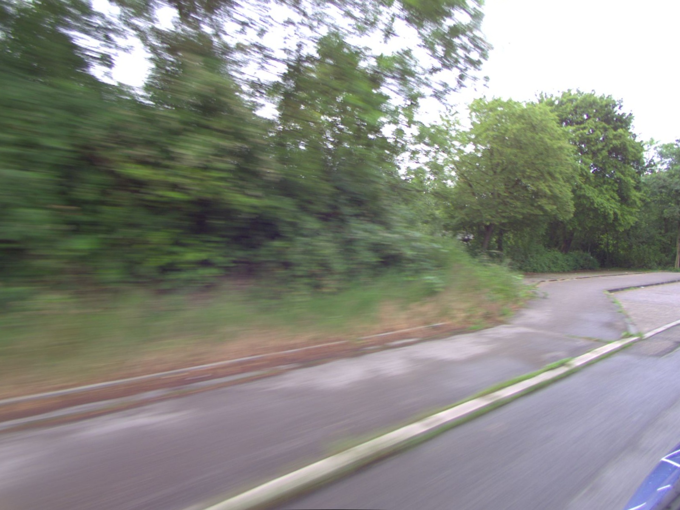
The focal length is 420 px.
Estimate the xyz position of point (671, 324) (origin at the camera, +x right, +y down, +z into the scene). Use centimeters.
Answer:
(714, 143, 916)

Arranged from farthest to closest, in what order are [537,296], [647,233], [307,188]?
[647,233] > [537,296] > [307,188]

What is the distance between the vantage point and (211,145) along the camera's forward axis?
5.74 m

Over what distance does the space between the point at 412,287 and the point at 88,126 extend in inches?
229

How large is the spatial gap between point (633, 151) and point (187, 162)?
37.9 metres

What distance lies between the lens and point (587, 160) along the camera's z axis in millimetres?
32967

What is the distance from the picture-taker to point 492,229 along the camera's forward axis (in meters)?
28.3

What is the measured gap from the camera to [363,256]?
7.80m

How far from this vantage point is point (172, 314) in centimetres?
538

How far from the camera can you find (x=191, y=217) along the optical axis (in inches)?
253

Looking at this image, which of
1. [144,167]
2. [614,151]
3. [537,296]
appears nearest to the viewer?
[144,167]

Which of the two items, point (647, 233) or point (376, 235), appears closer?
point (376, 235)

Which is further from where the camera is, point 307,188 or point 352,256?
point 307,188

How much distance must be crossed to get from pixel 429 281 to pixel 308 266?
99.0 inches

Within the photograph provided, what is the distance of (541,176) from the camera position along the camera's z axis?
85.2 feet

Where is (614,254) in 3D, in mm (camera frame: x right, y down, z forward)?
(29588, -18, 45699)

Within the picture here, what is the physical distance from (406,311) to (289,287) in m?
2.23

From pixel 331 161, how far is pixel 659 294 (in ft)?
41.6

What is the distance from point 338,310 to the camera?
6532 millimetres

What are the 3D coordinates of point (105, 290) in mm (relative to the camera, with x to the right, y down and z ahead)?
(-3067, 439, 5486)

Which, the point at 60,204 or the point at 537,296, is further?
the point at 537,296

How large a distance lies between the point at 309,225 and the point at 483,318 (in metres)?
3.88

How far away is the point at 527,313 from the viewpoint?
9154 millimetres
